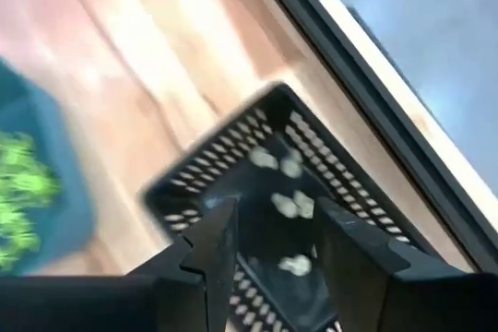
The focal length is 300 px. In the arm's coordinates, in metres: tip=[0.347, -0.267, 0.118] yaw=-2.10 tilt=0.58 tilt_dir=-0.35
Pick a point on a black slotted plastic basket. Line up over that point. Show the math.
Black slotted plastic basket: at (278, 301)
Going straight down, the gripper lands at: (286, 221)
Gap right in the image ≈ -0.006 m
Gap up in the image ≈ -0.055 m
Image right, in the arm's axes = (cos(yaw), sin(yaw)) = (cos(-2.10), sin(-2.10)) = (-0.505, -0.863)
Image up, in the arm's axes = (-sin(yaw), cos(yaw)) = (0.863, -0.505)
Move = gap right × image right + gap up × image up = -0.006 × (-0.505, -0.863) + (-0.055) × (0.863, -0.505) = (-0.044, 0.033) m
Goal = tip + move = (0.347, -0.267) + (-0.044, 0.033) = (0.303, -0.234) m
Length of the move = √((-0.044)² + 0.033²) = 0.055 m
Lined up before moving (within 0.02 m)? 0.055 ≥ 0.02, so no
